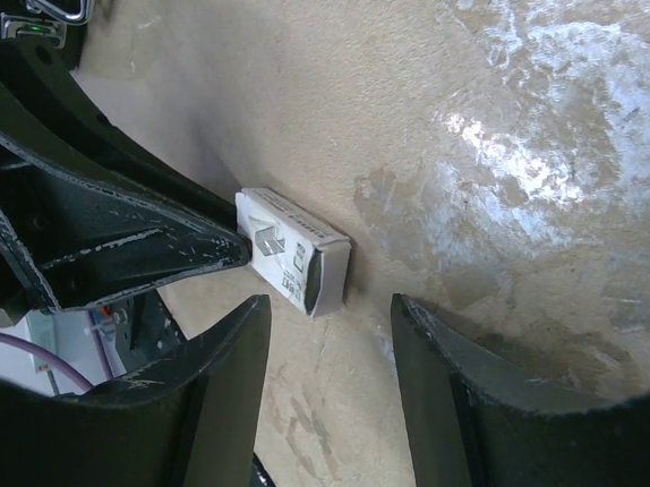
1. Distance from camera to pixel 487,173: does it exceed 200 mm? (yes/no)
No
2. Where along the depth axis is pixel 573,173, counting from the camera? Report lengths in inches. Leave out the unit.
4.0
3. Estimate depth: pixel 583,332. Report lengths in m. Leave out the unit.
0.107
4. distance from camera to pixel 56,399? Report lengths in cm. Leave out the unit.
4.1
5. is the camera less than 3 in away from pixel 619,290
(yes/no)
No
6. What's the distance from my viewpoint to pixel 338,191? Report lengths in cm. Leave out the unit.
16.6
